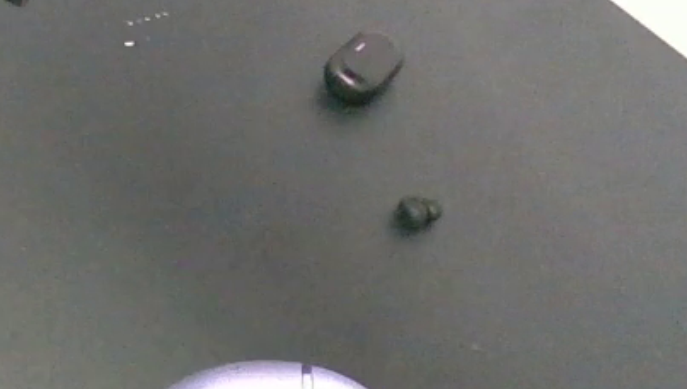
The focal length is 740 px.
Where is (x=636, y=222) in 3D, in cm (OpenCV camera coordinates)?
(18.7, 1.9, 50.1)

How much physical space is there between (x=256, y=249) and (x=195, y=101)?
0.114 meters

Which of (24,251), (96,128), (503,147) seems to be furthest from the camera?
(503,147)

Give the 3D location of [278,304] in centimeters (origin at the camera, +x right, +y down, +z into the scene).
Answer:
(-3.5, 5.8, 38.7)

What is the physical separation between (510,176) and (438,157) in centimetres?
4.9

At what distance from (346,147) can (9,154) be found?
203mm

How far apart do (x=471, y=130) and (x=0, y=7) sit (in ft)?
1.057

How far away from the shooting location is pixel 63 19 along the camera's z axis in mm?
474

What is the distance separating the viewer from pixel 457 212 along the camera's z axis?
46.3 centimetres

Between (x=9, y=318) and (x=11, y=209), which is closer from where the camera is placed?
(x=9, y=318)

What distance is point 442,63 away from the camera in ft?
1.806

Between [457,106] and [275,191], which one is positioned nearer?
[275,191]

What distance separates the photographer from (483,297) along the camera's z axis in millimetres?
428

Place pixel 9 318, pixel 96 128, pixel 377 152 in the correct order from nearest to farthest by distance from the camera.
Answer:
1. pixel 9 318
2. pixel 96 128
3. pixel 377 152

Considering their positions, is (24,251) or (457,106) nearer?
(24,251)

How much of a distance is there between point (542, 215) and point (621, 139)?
0.367 ft

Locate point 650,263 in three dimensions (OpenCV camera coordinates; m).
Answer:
(0.188, 0.044, 0.482)

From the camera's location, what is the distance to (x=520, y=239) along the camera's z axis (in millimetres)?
464

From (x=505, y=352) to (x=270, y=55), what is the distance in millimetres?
246

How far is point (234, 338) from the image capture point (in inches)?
14.46

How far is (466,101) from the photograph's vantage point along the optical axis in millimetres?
530

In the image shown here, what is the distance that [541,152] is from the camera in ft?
1.703

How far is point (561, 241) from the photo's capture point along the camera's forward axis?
1.550 ft
